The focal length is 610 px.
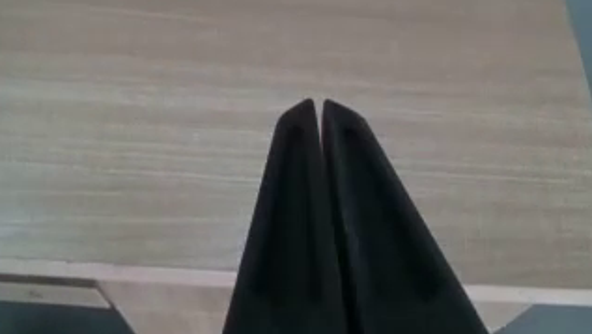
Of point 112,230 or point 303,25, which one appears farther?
point 303,25

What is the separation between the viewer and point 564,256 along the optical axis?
399 mm

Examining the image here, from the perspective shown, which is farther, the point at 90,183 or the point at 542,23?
the point at 542,23

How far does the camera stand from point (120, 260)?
37.8cm

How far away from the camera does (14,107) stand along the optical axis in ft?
1.382

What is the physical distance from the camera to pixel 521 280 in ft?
1.277

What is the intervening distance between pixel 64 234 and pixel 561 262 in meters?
0.318

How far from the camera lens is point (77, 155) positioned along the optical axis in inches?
16.06

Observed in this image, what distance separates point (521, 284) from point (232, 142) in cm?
20.9

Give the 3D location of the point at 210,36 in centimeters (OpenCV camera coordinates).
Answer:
(-6.6, -10.1, 46.3)

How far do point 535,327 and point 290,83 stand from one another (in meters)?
0.829

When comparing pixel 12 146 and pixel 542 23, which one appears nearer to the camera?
pixel 12 146

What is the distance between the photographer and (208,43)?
460 mm

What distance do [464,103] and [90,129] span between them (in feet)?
0.885

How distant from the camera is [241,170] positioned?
41.3cm

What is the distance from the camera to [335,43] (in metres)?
0.469

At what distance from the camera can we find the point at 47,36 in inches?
17.85

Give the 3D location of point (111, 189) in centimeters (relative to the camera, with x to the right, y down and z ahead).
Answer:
(-12.3, 1.5, 39.8)

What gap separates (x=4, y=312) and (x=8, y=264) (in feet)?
2.544

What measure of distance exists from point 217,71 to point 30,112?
0.448ft

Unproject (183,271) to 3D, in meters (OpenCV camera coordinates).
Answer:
(-0.070, 0.066, 0.380)
